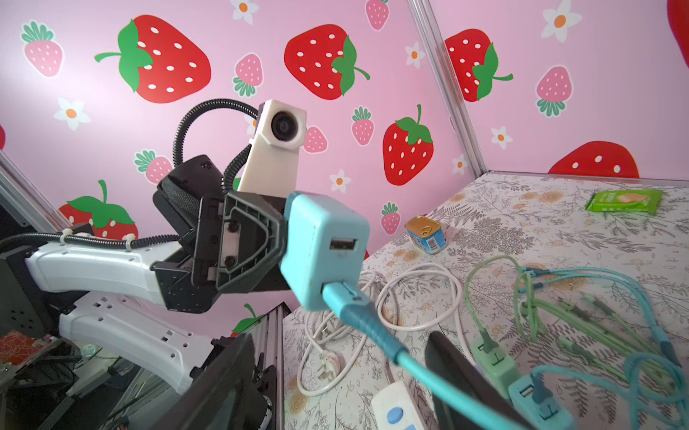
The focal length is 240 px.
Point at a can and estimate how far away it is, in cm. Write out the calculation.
Position in the image: (424, 230)
Edges: (417, 216), (437, 252)
Span in pixels = sqrt((437 - 417)^2 + (252 - 216)^2) = 41 px
Real span: about 9.8 cm
Distance from the camera = focal length * real span / span in pixels = 240 * 9.8 / 41 = 57.4 cm
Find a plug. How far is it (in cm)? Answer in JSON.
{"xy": [534, 402], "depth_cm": 19.8}
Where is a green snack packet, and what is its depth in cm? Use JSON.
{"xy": [625, 200], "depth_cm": 37.9}
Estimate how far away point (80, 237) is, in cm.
29.8
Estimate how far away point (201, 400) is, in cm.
6.3
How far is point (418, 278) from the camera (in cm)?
50.7
